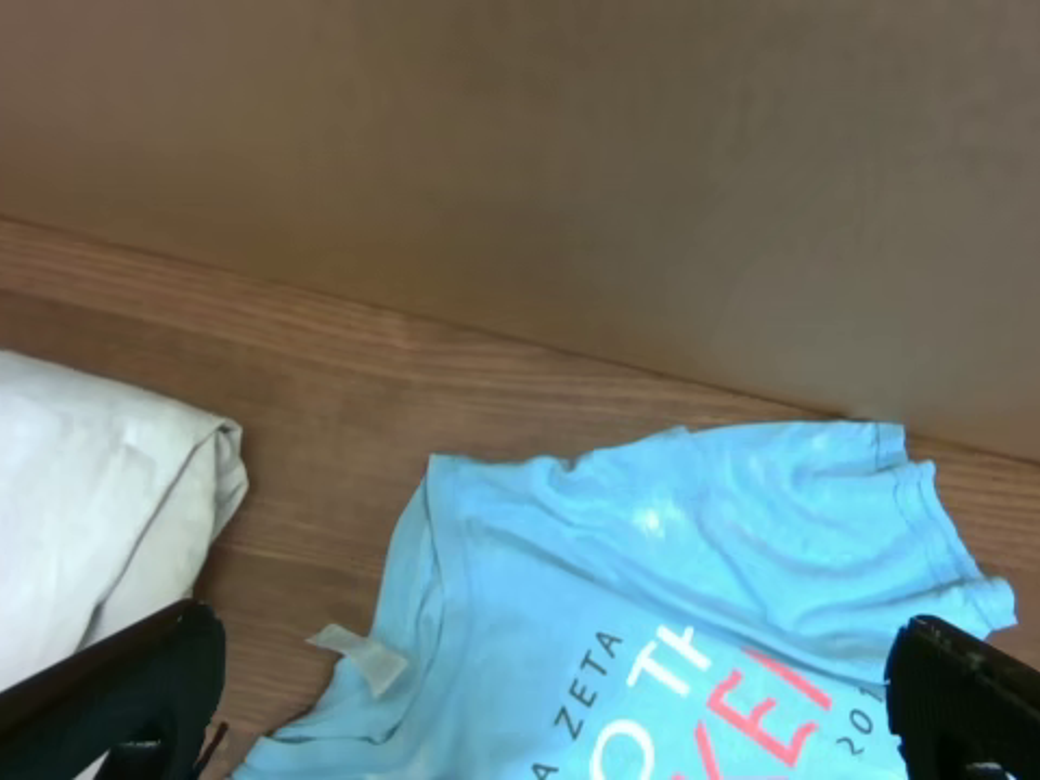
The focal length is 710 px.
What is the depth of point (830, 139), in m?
0.236
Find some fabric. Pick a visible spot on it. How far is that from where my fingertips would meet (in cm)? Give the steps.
Where the fingertips would meet: at (554, 640), depth ≈ 9.5 cm
Fabric: at (653, 596), depth ≈ 40.8 cm
Forward = object depth − fingertip depth = 40.8 − 9.5 = 31.3 cm
Right of the fingertips ≈ 5.4 cm
Down from the fingertips ≈ 8.5 cm
Distance = √(forward² + right² + down²) = √(31.3² + 5.4² + 8.5²) = 32.9 cm
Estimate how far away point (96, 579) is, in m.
0.312
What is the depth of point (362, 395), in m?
0.433
